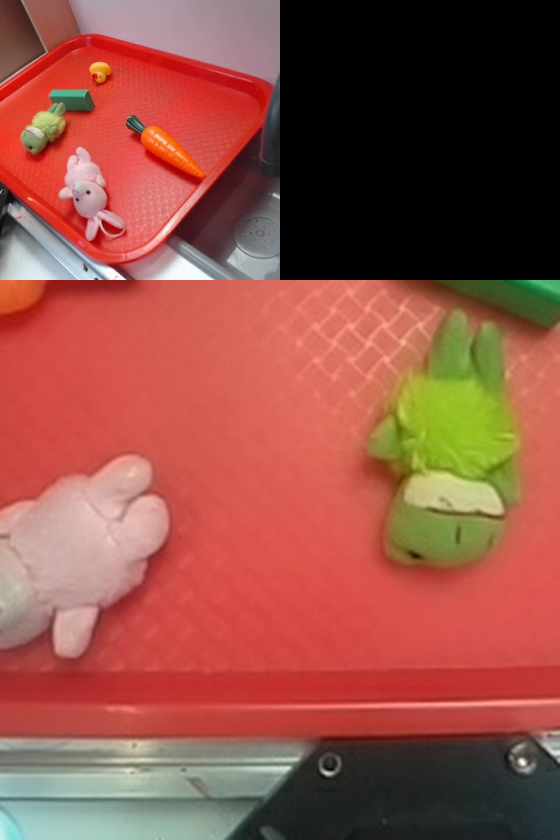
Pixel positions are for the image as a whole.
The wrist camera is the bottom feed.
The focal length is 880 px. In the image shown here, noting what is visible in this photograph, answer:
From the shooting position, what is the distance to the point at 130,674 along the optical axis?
0.292m

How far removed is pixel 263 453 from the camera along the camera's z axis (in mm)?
288

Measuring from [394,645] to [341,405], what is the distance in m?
0.080

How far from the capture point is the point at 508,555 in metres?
0.283

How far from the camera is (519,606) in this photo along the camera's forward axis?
28.3 centimetres

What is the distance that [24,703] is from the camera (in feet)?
0.935

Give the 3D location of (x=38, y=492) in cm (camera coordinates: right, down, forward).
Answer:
(-8.0, -2.2, 29.4)

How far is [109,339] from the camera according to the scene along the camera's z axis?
0.290 metres

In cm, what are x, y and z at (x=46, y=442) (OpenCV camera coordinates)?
(-7.8, -3.9, 29.3)

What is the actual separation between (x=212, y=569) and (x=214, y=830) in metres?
0.084

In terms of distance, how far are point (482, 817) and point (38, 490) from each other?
0.174 metres

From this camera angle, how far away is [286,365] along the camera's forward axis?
28.6 centimetres

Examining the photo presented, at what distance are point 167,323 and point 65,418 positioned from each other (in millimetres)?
47

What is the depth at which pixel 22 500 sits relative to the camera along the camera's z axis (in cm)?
29.4

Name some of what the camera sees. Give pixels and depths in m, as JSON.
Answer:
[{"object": "pink plush bunny", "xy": [16, 580], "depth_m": 0.266}, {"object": "green plush toy", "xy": [447, 453], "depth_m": 0.255}]
